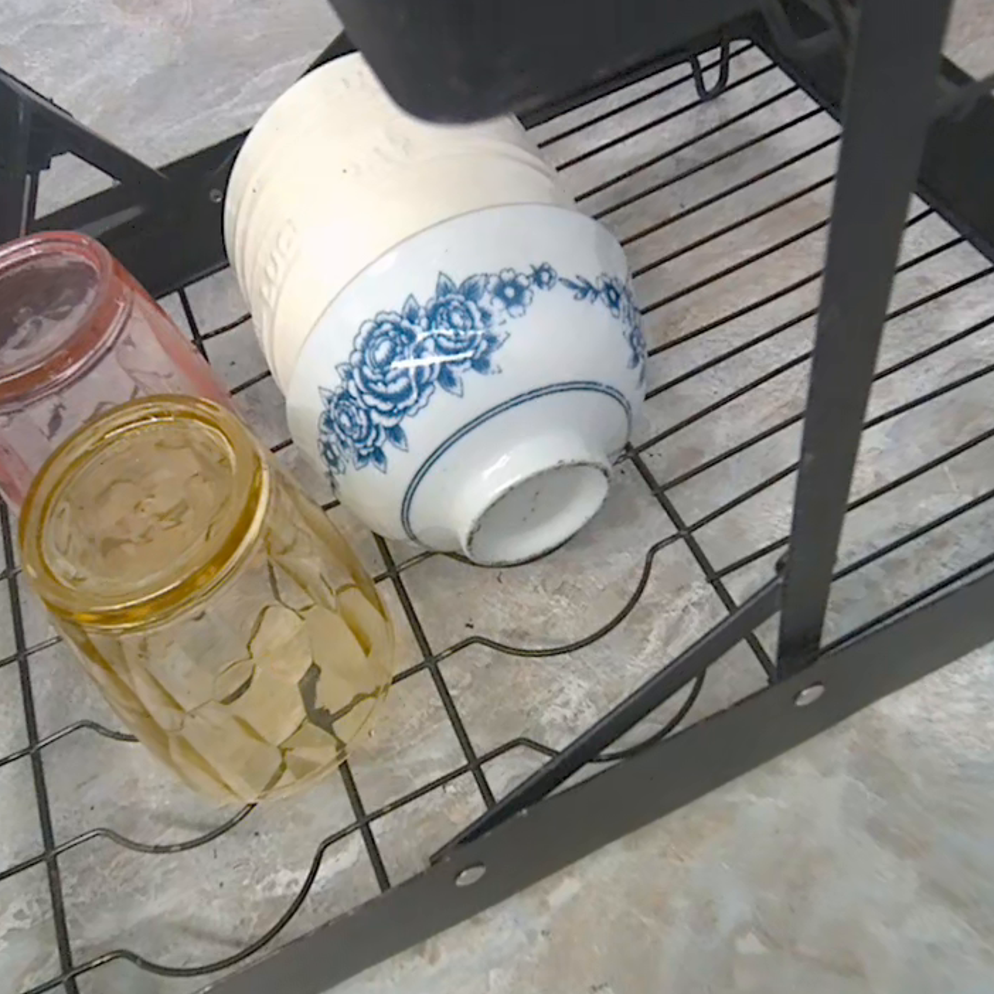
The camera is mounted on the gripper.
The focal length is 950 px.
(1) Would a person carrying the white bowl at (467,374) over to the pink tumbler at (40,332) have to move it toward the right or the left side of the photo?
Solution: left
(2) Given the pink tumbler at (40,332), is the cream bowl at (366,183) left or right of it in the image?
Solution: right
(3) Is a gripper opening of 4.3 centimetres too small to fit around the white bowl at (467,374)? Yes or no?
Solution: yes
(4) Relative to the cream bowl at (366,183), is the amber tumbler at (189,593) on the left or the right in the image?
Solution: left
(5) In the picture, does the path from the amber tumbler at (189,593) to the pink tumbler at (40,332) go down or up?
Solution: up
(6) is the amber tumbler at (189,593) down or up from the cream bowl at (366,183) in the photo? one word answer
Solution: down
(7) Using the cream bowl at (366,183) as the anchor, which vertical direction in the image is the white bowl at (467,374)? Answer up or down.
Solution: down
